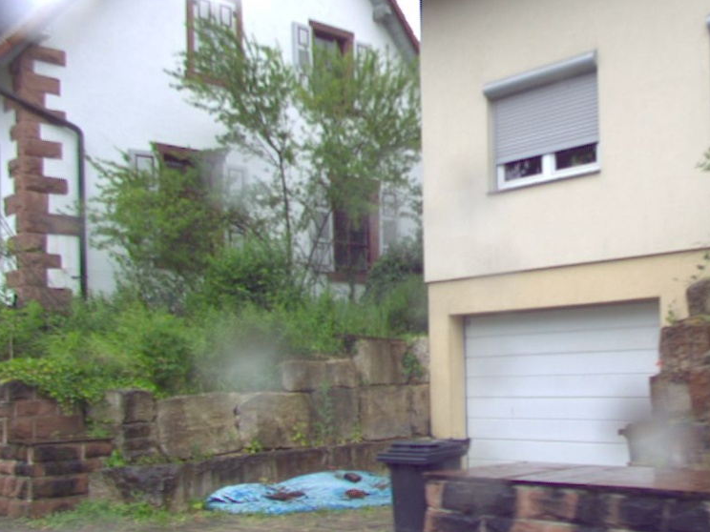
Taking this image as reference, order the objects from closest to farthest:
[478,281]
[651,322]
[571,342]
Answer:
[651,322], [571,342], [478,281]

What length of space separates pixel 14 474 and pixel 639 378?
21.7 feet

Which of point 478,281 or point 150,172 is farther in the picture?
point 150,172

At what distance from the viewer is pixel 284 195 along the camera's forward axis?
603 inches

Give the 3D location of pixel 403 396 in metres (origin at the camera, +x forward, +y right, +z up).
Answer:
(12.35, 0.64, -1.64)

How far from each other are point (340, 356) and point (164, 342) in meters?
2.32

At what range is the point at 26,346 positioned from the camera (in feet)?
38.8

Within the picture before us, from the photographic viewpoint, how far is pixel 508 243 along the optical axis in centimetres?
1157

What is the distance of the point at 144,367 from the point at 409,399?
11.3 feet

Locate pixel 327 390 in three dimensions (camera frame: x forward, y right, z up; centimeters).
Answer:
(1129, -30, -144)

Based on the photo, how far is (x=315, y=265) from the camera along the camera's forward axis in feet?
50.3

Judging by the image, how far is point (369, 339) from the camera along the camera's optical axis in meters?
12.6

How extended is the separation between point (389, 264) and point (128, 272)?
440 cm

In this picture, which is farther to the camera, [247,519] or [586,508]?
[586,508]

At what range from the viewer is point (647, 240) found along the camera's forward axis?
396 inches

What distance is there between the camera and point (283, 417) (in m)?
11.4

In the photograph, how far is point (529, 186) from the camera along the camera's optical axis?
11.4 metres

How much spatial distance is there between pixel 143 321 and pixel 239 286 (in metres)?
1.68

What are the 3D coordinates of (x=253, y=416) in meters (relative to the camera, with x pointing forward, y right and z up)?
(11.12, -1.15, -1.69)

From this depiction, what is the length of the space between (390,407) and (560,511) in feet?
8.47

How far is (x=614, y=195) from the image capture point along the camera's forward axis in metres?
10.4

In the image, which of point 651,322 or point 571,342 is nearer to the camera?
point 651,322

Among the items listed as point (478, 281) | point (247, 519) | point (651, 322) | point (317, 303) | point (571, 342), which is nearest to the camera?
point (247, 519)
